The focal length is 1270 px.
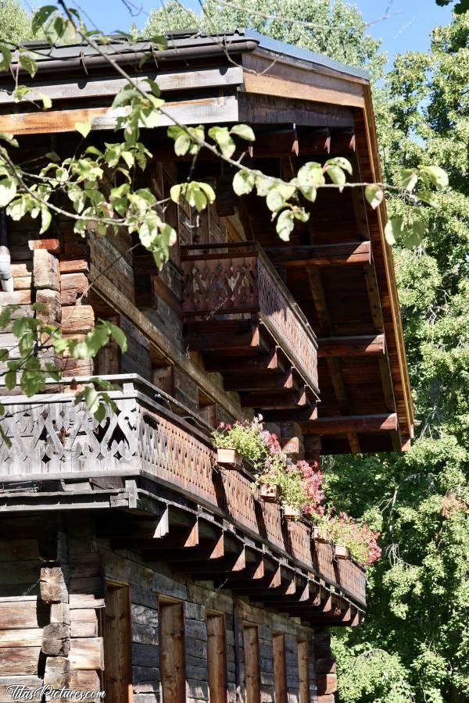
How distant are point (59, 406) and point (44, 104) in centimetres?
388

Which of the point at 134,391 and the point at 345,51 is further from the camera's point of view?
the point at 345,51

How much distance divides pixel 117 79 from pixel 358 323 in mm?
10562

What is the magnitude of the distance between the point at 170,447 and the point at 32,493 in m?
1.48

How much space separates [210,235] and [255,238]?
2.71m

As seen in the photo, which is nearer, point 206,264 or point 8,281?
point 8,281

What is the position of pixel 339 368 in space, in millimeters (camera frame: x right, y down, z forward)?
(1976, 316, 23859)

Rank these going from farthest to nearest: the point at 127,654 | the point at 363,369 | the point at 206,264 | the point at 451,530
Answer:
the point at 451,530, the point at 363,369, the point at 206,264, the point at 127,654

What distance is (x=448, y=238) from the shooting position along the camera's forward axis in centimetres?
3431

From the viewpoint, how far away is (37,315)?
40.6 ft

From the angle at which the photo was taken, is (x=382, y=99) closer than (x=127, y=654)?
No

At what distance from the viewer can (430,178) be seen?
6086mm

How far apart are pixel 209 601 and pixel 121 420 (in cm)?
648

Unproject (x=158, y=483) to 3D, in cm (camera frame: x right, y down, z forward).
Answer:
(-67, 116, 1117)

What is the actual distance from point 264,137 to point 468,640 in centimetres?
2009

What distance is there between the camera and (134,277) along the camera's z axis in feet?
47.9

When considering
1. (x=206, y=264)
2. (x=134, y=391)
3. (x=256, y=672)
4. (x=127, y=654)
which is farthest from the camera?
(x=256, y=672)

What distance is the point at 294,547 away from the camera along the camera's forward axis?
17859mm

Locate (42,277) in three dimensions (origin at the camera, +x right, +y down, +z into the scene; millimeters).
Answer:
(-1863, -717, 12328)

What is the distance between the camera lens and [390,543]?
33531mm

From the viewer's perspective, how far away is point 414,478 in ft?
110

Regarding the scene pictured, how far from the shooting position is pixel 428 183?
21.1 feet

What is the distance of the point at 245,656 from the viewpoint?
62.5ft
